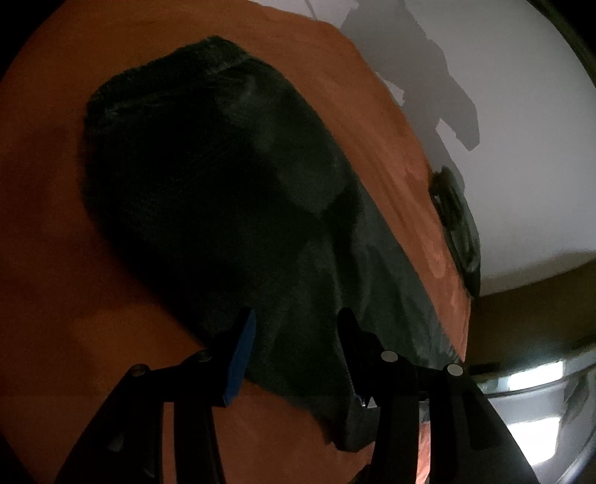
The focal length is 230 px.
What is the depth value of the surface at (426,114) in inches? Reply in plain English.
The camera is separated from the surface at (426,114) by 33.9 inches.
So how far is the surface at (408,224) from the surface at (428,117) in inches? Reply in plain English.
The distance of the surface at (408,224) from the surface at (428,117) is about 31.3 inches.
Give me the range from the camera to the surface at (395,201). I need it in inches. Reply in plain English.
By my estimate, the surface at (395,201) is 18.8 inches from the camera.
